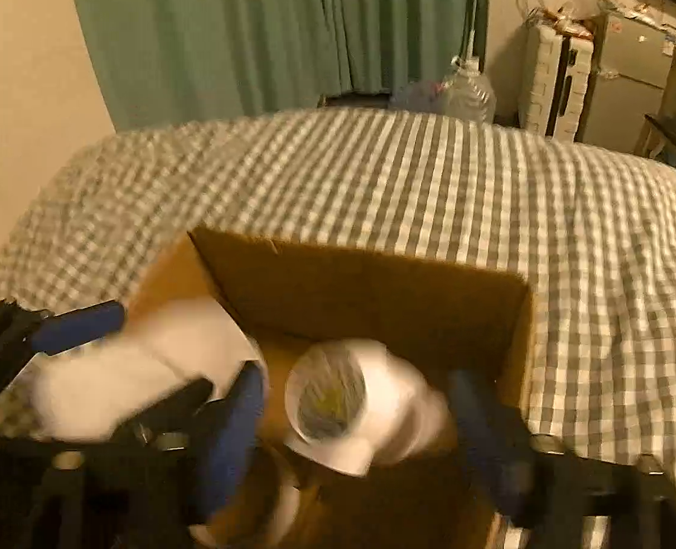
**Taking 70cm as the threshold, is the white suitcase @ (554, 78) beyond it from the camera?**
yes

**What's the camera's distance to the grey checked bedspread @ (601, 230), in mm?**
272mm

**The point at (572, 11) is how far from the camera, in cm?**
127.9cm

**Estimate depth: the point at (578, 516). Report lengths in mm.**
48mm

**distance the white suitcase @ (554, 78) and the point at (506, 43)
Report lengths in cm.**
55.4cm

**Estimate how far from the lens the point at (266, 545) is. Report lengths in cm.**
17.2cm

